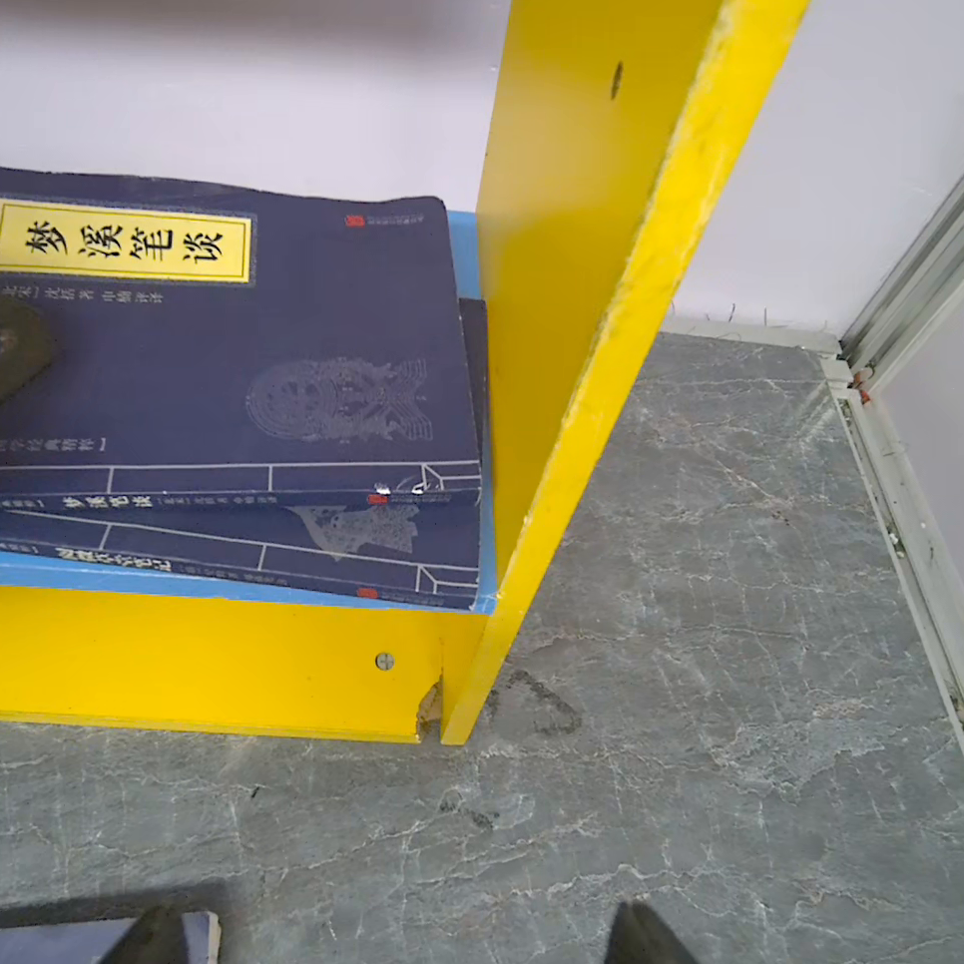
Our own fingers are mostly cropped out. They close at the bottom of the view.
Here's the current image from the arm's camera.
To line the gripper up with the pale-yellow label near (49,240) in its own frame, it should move 5.0 inches to the left and 3.1 inches up.
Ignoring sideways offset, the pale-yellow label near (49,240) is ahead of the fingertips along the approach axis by 8.0 inches.
